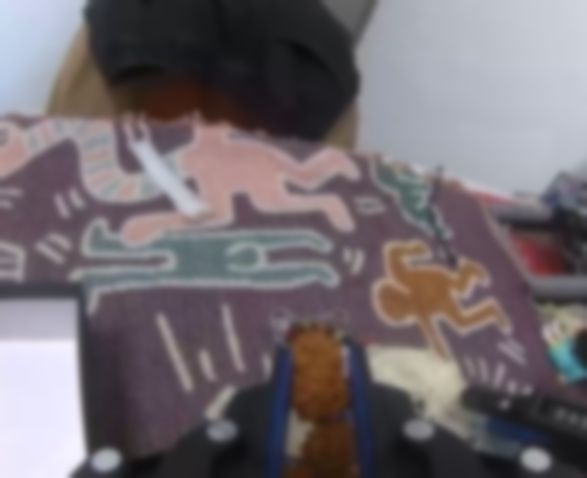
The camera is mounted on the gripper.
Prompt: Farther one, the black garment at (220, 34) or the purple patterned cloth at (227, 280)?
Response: black garment

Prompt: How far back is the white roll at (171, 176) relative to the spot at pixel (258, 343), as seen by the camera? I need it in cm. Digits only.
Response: 8.7

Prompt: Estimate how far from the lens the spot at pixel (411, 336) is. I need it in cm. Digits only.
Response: 32.1

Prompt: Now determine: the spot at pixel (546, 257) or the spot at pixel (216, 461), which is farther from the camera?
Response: spot at pixel (546, 257)

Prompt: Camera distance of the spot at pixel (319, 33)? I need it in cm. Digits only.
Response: 58.6

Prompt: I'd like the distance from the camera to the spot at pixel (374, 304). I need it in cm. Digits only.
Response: 33.4

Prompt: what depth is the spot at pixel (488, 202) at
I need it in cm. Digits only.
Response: 56.5

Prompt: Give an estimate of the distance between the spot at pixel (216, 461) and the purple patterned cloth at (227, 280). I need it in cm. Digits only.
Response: 23.5

